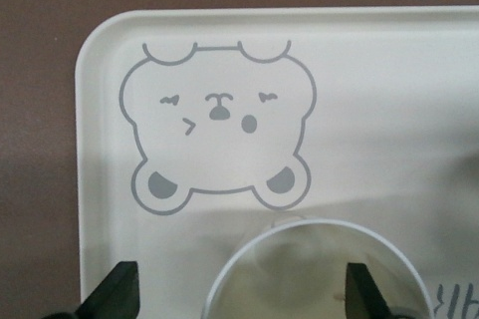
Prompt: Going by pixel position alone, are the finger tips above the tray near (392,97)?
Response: no

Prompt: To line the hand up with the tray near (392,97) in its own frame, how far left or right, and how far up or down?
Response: right by 0.079m; up by 0.082m

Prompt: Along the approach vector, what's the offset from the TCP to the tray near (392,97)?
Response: 0.053m

